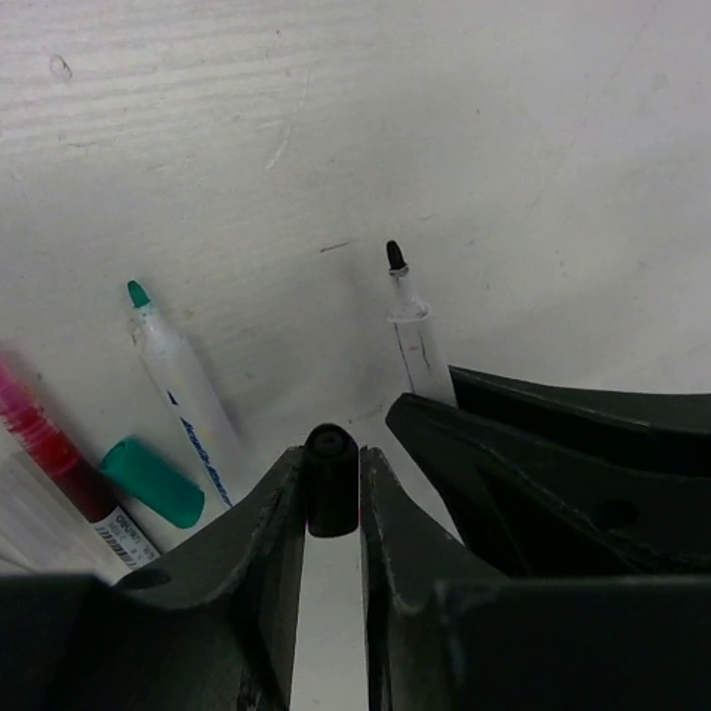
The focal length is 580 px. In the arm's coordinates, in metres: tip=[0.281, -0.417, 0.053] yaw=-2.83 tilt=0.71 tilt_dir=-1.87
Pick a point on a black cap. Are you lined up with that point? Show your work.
Black cap: at (331, 452)
Going straight down, the gripper lands at: (287, 404)
Gap right in the picture ≈ -0.010 m, after correcting for the viewing angle (in raw pixels, the point is right of the landing spot)
Gap up in the picture ≈ 0.009 m, after correcting for the viewing angle (in raw pixels, the point is below the landing spot)
Picture right, in the arm's axes = (cos(yaw), sin(yaw)) = (cos(-2.83), sin(-2.83)) = (-0.952, -0.307)
Picture up, in the arm's axes = (-sin(yaw), cos(yaw)) = (0.307, -0.952)
Move = gap right * picture right + gap up * picture up = -0.010 * (-0.952, -0.307) + 0.009 * (0.307, -0.952) = (0.012, -0.005) m
Goal = tip + move = (0.281, -0.417) + (0.012, -0.005) = (0.293, -0.422) m
Distance to move = sqrt(0.012^2 + (-0.005)^2) = 0.013 m
Lined up (within 0.02 m)? 0.013 < 0.02, so yes
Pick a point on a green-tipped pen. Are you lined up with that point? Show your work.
Green-tipped pen: at (184, 388)
Going straight down, the gripper lands at: (287, 404)
Gap right in the picture ≈ -0.030 m
Gap up in the picture ≈ 0.010 m
Picture right, in the arm's axes = (cos(yaw), sin(yaw)) = (cos(-2.83), sin(-2.83)) = (-0.952, -0.307)
Picture up, in the arm's axes = (-sin(yaw), cos(yaw)) = (0.307, -0.952)
Move = gap right * picture right + gap up * picture up = -0.030 * (-0.952, -0.307) + 0.010 * (0.307, -0.952) = (0.032, 0.000) m
Goal = tip + move = (0.281, -0.417) + (0.032, 0.000) = (0.313, -0.417) m
Distance to move = sqrt(0.032^2 + 0.000^2) = 0.032 m
Lined up (within 0.02 m)? 0.032 >= 0.02, so no
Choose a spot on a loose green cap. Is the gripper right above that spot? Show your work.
Loose green cap: at (151, 482)
Going straight down, the gripper lands at: (287, 404)
Gap right in the picture ≈ -0.043 m
Gap up in the picture ≈ -0.015 m
Picture right, in the arm's axes = (cos(yaw), sin(yaw)) = (cos(-2.83), sin(-2.83)) = (-0.952, -0.307)
Picture up, in the arm's axes = (-sin(yaw), cos(yaw)) = (0.307, -0.952)
Move = gap right * picture right + gap up * picture up = -0.043 * (-0.952, -0.307) + (-0.015) * (0.307, -0.952) = (0.036, 0.027) m
Goal = tip + move = (0.281, -0.417) + (0.036, 0.027) = (0.317, -0.390) m
Distance to move = sqrt(0.036^2 + 0.027^2) = 0.045 m
Lined up (within 0.02 m)? 0.045 >= 0.02, so no
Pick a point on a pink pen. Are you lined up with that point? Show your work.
Pink pen: at (21, 419)
Going straight down, the gripper lands at: (287, 404)
Gap right in the picture ≈ -0.072 m
Gap up in the picture ≈ 0.009 m, after correcting for the viewing angle (in raw pixels, the point is below the landing spot)
Picture right, in the arm's axes = (cos(yaw), sin(yaw)) = (cos(-2.83), sin(-2.83)) = (-0.952, -0.307)
Picture up, in the arm's axes = (-sin(yaw), cos(yaw)) = (0.307, -0.952)
Move = gap right * picture right + gap up * picture up = -0.072 * (-0.952, -0.307) + 0.009 * (0.307, -0.952) = (0.071, 0.014) m
Goal = tip + move = (0.281, -0.417) + (0.071, 0.014) = (0.352, -0.403) m
Distance to move = sqrt(0.071^2 + 0.014^2) = 0.072 m
Lined up (within 0.02 m)? 0.072 >= 0.02, so no
